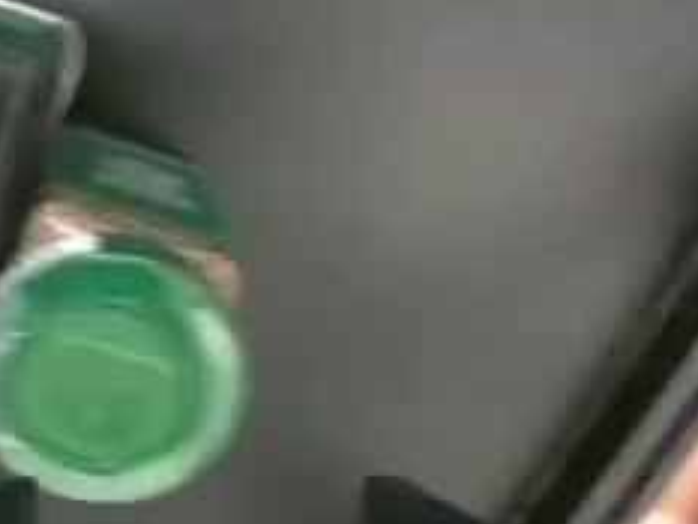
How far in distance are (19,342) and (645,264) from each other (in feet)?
0.623

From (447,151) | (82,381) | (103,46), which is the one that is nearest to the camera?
(82,381)

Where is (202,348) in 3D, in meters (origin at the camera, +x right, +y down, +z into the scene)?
(-0.023, 0.013, 0.150)

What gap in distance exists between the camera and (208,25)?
0.243 meters

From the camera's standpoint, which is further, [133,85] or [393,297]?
[393,297]

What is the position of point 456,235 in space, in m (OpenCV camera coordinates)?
(0.027, -0.007, 0.272)

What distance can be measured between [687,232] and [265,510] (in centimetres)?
13.8

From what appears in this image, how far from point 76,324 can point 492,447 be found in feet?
0.578

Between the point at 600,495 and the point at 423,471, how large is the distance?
0.156 ft

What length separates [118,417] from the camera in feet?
0.492

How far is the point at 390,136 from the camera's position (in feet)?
0.853

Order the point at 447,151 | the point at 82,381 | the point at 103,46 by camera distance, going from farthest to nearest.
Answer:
the point at 447,151 > the point at 103,46 > the point at 82,381

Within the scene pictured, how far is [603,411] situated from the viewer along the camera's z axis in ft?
0.963

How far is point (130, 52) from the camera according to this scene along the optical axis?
0.791ft

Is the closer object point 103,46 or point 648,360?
point 103,46

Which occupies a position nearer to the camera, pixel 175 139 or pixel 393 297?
pixel 175 139

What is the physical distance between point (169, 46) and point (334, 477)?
132 mm

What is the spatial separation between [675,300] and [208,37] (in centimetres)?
14.6

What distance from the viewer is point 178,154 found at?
25.1cm

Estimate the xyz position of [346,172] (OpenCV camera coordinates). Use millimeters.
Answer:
(-2, -23, 261)

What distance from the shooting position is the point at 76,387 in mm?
147

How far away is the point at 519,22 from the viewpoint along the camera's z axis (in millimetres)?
258

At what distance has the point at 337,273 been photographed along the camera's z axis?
26.9 cm
